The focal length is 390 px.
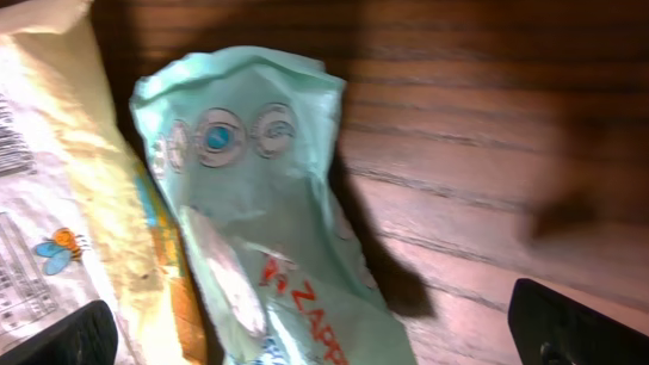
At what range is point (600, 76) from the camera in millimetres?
90

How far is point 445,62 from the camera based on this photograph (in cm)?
9.9

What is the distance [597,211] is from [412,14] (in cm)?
6.7

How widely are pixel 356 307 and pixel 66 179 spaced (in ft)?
0.317

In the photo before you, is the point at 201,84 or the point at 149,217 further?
the point at 149,217

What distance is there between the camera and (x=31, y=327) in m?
0.125

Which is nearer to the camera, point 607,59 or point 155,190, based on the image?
point 607,59

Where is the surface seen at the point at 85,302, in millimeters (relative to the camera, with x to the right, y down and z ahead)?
(-88, 44, 136)

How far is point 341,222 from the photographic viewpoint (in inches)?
4.54

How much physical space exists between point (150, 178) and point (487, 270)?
0.122 metres

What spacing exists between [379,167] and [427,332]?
0.059 m

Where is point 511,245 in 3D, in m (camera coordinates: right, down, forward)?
(0.052, 0.017, 0.111)

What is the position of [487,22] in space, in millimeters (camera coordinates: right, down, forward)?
(38, -38, 93)

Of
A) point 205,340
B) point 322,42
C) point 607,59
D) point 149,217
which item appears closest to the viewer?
point 607,59

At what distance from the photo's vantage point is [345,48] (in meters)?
0.106

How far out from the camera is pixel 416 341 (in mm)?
135

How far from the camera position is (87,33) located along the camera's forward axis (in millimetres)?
117

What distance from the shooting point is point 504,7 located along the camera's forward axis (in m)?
0.091

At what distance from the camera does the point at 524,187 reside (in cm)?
10.4

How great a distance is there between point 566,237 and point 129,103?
148 mm

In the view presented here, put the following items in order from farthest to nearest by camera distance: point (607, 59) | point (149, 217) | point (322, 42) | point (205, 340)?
point (205, 340), point (149, 217), point (322, 42), point (607, 59)

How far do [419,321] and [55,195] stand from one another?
0.408 ft
